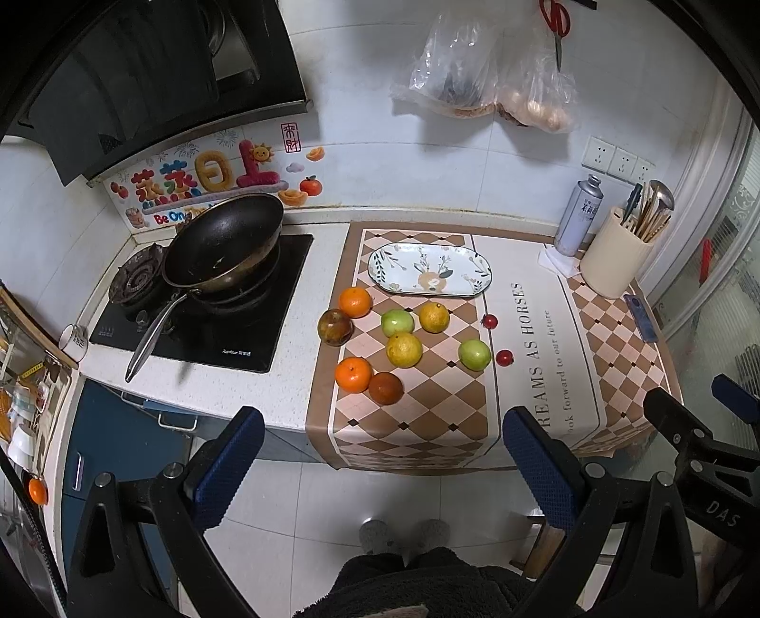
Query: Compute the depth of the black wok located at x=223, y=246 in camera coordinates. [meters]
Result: Approximately 0.649 m.
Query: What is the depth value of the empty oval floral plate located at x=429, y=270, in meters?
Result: Approximately 0.657 m.
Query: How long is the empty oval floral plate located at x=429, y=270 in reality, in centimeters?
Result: Approximately 28.6 cm.
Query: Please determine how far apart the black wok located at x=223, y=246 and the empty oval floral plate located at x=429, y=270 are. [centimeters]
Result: Approximately 52.2 cm.
